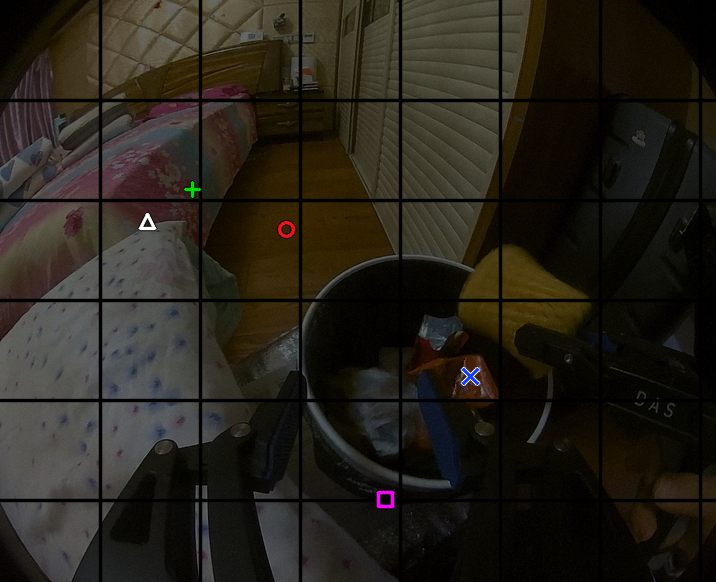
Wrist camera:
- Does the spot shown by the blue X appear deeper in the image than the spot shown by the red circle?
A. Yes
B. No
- B
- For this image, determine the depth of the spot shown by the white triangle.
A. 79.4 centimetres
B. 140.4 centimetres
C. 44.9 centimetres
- C
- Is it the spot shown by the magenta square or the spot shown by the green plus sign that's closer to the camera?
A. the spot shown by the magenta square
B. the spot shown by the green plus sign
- A
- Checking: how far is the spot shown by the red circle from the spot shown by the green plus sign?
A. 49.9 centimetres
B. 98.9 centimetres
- A
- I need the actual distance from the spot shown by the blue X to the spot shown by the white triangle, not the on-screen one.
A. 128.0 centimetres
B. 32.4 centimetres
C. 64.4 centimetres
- C
